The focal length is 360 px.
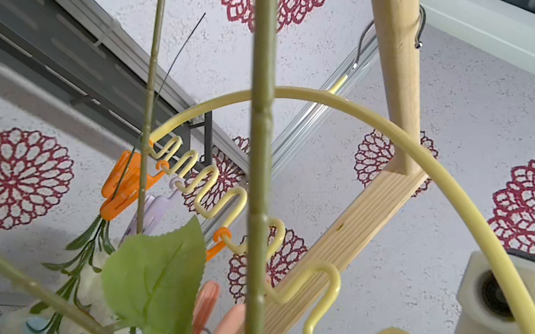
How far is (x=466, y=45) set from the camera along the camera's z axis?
846 mm

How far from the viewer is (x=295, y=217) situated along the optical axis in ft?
2.801

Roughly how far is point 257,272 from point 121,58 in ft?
1.546

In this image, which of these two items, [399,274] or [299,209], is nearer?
[399,274]

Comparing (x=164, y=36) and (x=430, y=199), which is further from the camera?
(x=430, y=199)

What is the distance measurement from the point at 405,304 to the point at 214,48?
57.3 centimetres

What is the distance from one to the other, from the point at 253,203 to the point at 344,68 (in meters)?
0.888

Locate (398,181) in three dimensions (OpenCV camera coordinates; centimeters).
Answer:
(16.9, 1.8, 48.0)

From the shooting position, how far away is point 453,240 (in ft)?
2.356

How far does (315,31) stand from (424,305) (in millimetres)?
551

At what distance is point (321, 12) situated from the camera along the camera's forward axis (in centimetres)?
73.3

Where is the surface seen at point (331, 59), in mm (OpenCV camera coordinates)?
(147, -236, 856)

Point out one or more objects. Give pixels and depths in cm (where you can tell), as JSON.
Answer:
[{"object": "long green stem", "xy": [262, 71], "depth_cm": 6.5}, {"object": "orange clothespin", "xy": [124, 182]}]

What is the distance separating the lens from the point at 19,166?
0.505 m

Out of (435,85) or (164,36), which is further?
(435,85)

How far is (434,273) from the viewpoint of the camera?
0.710 meters

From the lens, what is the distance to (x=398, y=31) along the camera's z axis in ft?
0.787

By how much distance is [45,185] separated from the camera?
0.549 metres
